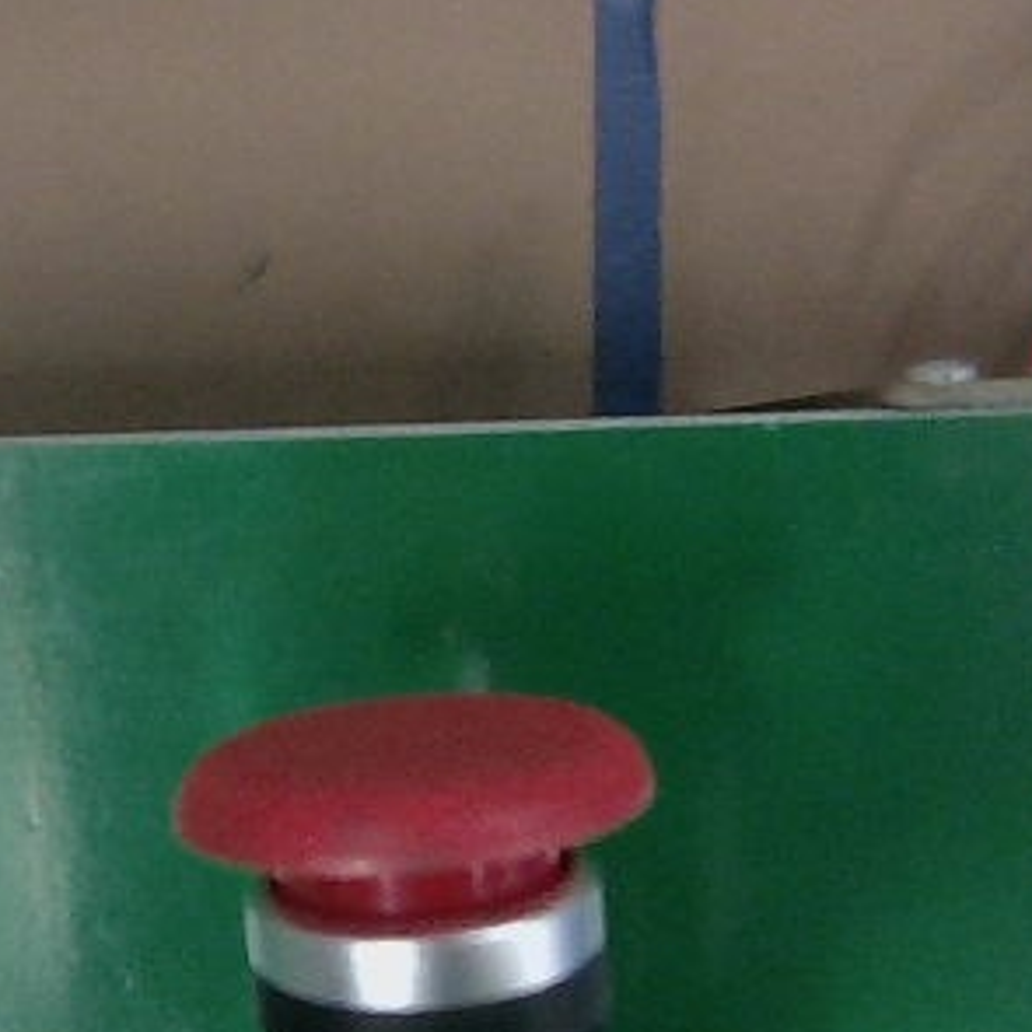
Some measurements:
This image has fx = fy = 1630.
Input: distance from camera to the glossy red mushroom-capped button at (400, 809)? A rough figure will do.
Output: I'd say 13 cm.
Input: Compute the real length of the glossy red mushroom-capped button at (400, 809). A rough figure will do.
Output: I'd put the glossy red mushroom-capped button at (400, 809) at 4 cm.
